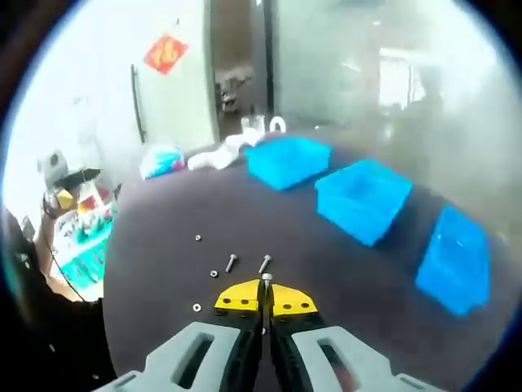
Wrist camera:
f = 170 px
Prompt: I wonder if the spot at column 298, row 170 is further away from the camera than the dark table at column 163, row 245.
Response: Yes.

Prompt: Along the viewing direction, how far away is the spot at column 399, row 142?
Response: ~36.6cm.

Prompt: How do the spot at column 322, row 203 and the spot at column 220, row 83 compare, which is closer to the camera?
Response: The spot at column 322, row 203.

